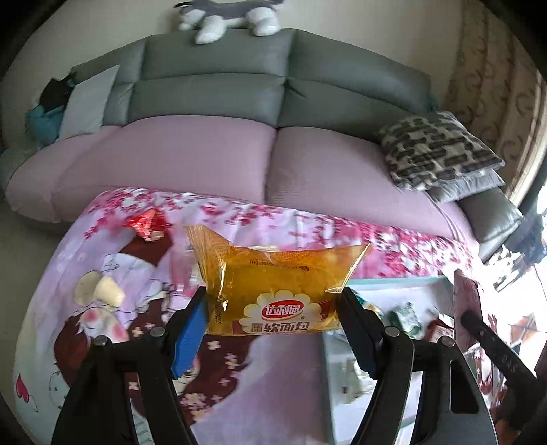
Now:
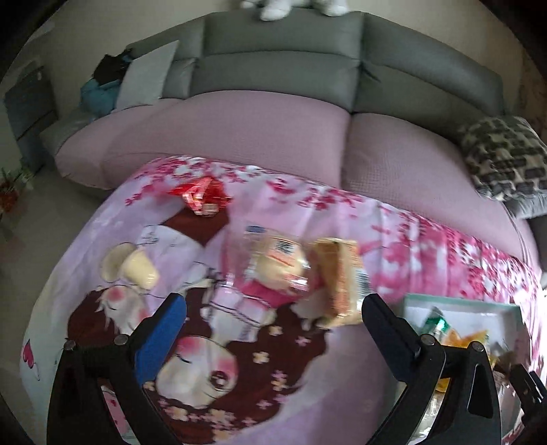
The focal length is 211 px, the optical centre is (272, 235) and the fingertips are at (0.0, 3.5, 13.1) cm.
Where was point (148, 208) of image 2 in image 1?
[105, 240]
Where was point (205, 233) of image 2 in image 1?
[155, 255]
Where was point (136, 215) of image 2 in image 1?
[96, 246]
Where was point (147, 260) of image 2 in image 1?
[113, 283]
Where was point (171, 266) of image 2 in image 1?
[133, 285]
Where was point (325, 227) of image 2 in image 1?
[249, 239]
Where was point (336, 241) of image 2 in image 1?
[258, 249]
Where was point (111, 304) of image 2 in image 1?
[89, 325]
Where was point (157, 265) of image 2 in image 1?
[121, 286]
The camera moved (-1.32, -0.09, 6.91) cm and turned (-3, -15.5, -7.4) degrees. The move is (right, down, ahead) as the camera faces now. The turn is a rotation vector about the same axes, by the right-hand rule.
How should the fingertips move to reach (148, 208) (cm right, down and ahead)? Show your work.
Same point in image 1: (105, 240)
Lens distortion: too large to triangulate
Estimated depth ~ 28.4 cm
Right of the camera ~ -19.2 cm
Down from the camera ~ -4.1 cm
From the fingertips = (right, down, depth) - fingertips = (-19.2, -4.1, 28.4) - (0.0, 3.5, 13.1) = (-19.2, -7.6, 15.3) cm
If I closed now, would that point be between the fingertips? no
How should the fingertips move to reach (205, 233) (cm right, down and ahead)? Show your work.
Same point in image 1: (155, 255)
Lens distortion: too large to triangulate
Estimated depth ~ 25.4 cm
Right of the camera ~ -8.3 cm
Down from the camera ~ -0.3 cm
From the fingertips = (right, down, depth) - fingertips = (-8.3, -0.3, 25.4) - (0.0, 3.5, 13.1) = (-8.3, -3.8, 12.3) cm
If I closed now, would that point be between the fingertips? no
